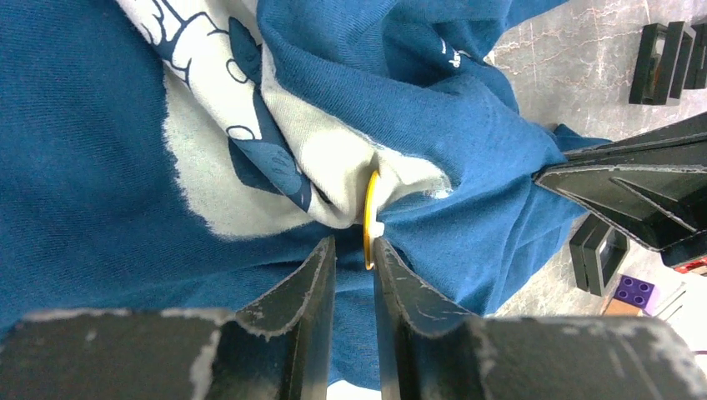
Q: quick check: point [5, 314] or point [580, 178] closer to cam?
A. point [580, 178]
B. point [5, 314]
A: B
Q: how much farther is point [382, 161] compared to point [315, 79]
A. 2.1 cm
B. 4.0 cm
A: A
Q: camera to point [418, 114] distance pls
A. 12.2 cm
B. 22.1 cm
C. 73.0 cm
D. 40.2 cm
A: A
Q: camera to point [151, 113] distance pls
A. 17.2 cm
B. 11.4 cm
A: B
